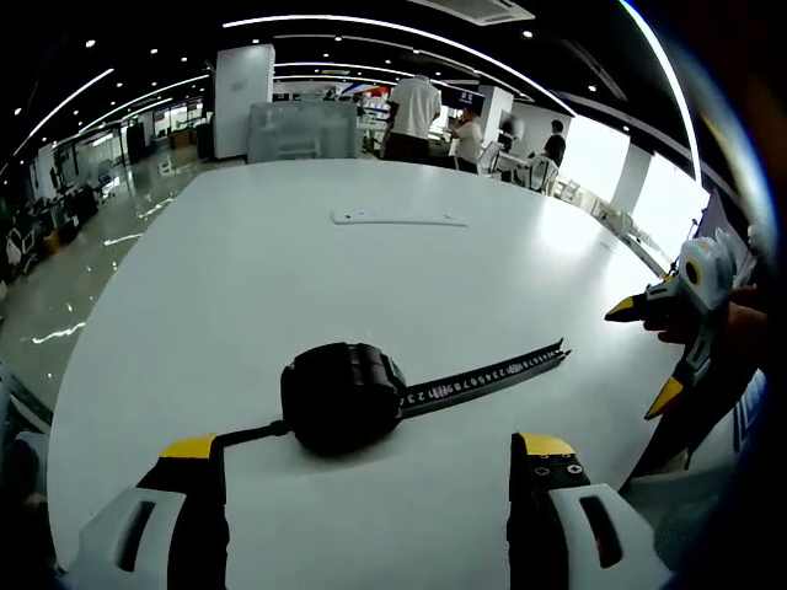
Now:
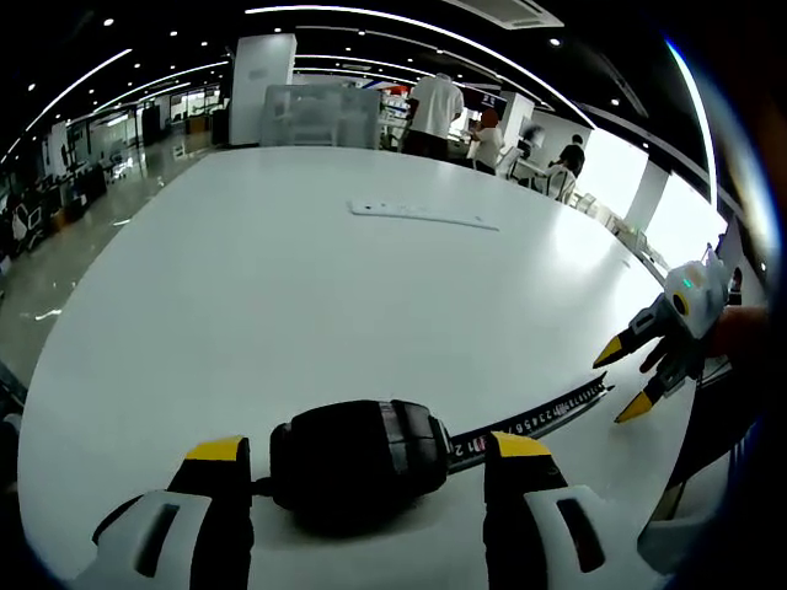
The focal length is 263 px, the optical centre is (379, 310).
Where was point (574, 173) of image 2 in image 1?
[556, 162]
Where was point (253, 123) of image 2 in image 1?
[238, 135]
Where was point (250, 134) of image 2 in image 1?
[235, 146]
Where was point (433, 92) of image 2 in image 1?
[412, 95]
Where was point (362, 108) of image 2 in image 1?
[342, 116]
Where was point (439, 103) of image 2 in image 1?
[418, 105]
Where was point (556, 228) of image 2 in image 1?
[528, 218]
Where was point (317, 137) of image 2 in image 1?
[301, 145]
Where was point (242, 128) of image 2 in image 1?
[227, 141]
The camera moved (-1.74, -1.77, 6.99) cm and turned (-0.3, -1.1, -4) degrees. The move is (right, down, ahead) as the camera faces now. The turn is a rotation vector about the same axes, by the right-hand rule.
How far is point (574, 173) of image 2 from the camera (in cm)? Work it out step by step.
Match in image 1: (556, 162)
Lens distortion: too large to triangulate
Depth by eye ≈ 256.2 cm
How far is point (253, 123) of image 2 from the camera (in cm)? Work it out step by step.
Match in image 1: (238, 135)
Lens distortion: too large to triangulate
Depth by eye ≈ 378.8 cm
